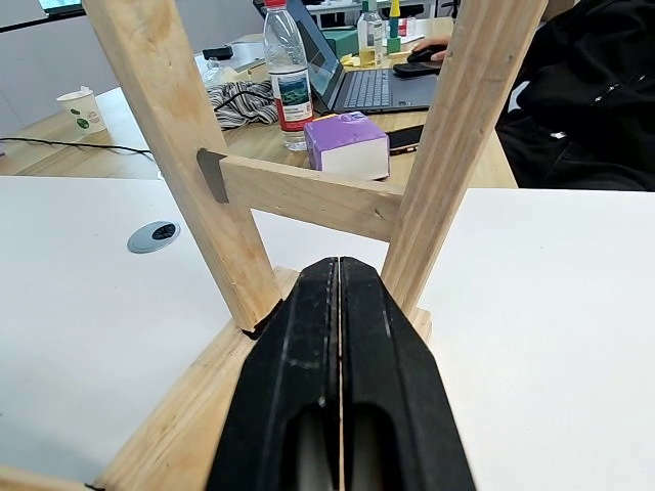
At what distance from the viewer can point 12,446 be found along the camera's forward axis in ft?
0.65

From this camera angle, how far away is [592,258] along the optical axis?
0.26m

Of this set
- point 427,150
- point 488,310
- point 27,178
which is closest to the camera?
point 427,150

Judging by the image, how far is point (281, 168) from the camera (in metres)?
0.14

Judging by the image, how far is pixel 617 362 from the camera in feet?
0.65

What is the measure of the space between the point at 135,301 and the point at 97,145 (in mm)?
517

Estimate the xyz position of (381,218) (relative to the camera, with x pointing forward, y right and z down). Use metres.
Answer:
(0.134, 0.020, -0.015)

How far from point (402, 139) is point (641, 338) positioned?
14.42 inches

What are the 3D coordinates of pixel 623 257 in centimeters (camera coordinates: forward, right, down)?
(25.8, 24.1, 0.3)

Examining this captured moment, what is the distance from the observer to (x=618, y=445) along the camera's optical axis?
16.3 centimetres

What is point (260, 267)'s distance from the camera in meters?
0.21

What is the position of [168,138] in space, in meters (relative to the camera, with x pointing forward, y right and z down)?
(0.141, -0.076, -0.052)

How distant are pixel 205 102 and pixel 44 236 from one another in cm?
37.1

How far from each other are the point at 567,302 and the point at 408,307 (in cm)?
15.9

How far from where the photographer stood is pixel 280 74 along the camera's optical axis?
472 millimetres

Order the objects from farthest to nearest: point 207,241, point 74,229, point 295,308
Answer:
point 74,229
point 207,241
point 295,308

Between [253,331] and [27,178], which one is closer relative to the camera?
[253,331]

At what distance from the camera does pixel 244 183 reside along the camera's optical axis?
0.15 meters

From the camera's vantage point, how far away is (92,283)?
0.30 m

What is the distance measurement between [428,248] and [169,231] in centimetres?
32.0

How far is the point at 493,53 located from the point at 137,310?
30.7 cm

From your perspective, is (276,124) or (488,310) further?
(276,124)

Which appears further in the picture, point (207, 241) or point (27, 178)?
point (27, 178)
